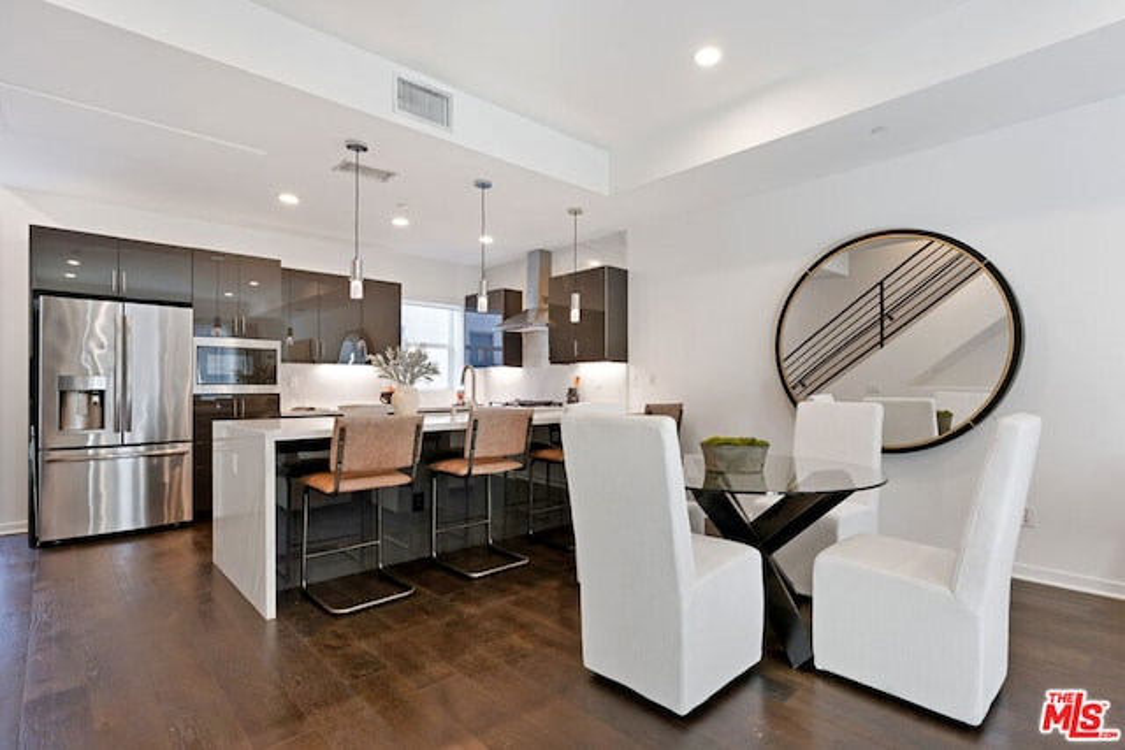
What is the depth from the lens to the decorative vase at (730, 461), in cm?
247.1
